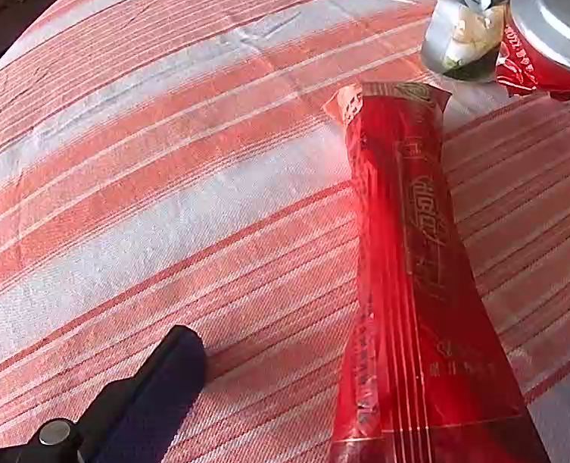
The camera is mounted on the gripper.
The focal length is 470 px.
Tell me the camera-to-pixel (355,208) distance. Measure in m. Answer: 0.136 meters.
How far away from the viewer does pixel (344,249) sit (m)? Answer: 0.129 meters.
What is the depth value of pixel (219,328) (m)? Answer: 0.124 meters.
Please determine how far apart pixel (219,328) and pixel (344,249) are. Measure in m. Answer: 0.041 meters.
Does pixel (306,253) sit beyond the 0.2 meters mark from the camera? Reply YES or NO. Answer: NO.
